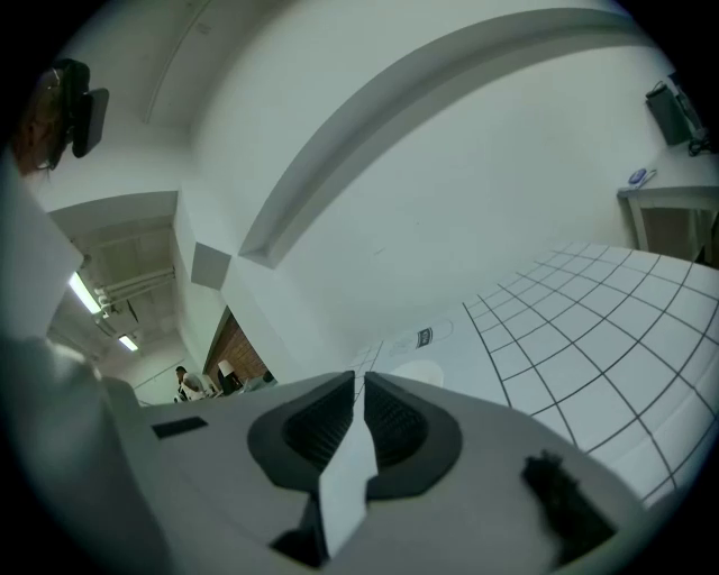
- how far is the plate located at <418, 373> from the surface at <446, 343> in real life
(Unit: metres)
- 0.096 m
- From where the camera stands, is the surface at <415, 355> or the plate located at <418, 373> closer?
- That would be the plate located at <418, 373>.
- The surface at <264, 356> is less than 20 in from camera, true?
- no
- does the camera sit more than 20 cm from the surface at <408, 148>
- yes
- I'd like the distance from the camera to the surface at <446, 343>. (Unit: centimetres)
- The depth is 34.4 cm.
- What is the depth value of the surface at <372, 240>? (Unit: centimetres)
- About 57.1 cm from the camera.
